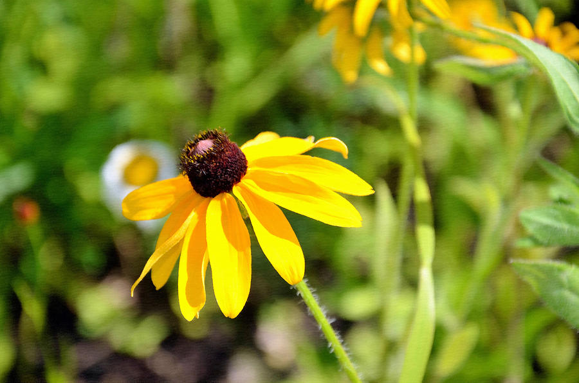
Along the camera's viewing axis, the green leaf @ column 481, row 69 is 0.204 m out.
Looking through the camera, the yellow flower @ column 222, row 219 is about 0.171 m away.
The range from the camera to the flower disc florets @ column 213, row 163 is 0.175 m.
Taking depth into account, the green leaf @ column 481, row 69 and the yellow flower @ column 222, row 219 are 0.089 m apart.
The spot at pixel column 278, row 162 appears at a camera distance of 0.181 m.
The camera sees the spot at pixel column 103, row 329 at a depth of 0.303 m.
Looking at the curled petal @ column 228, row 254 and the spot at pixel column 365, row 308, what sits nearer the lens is the curled petal @ column 228, row 254.
